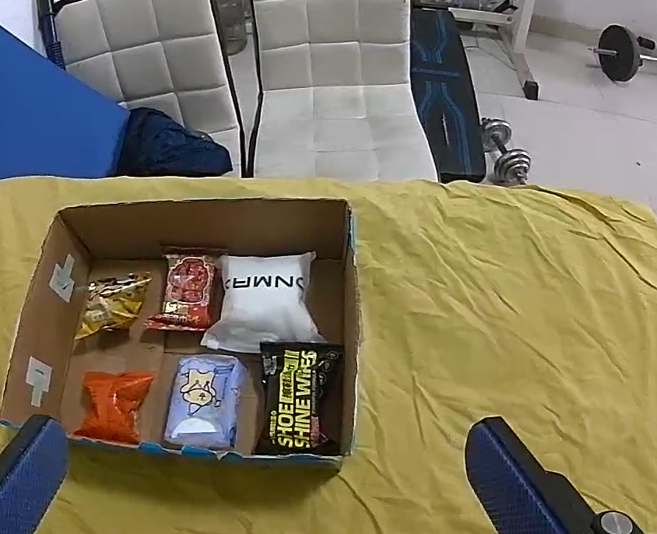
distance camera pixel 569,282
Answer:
54.6 centimetres
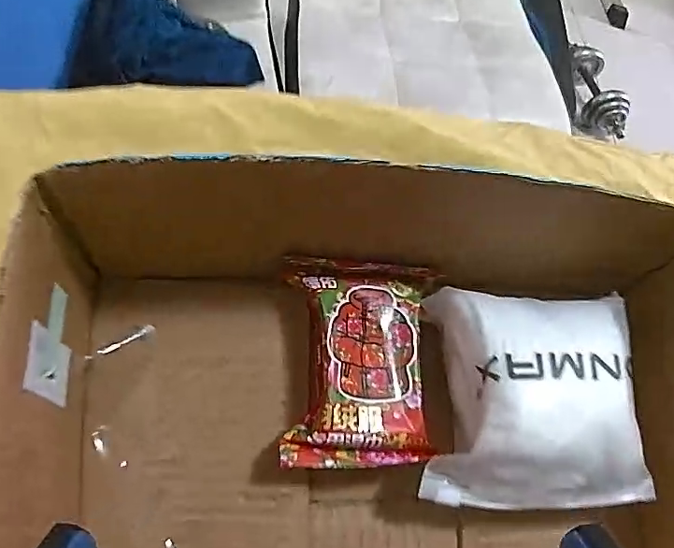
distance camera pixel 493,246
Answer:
27.7 centimetres
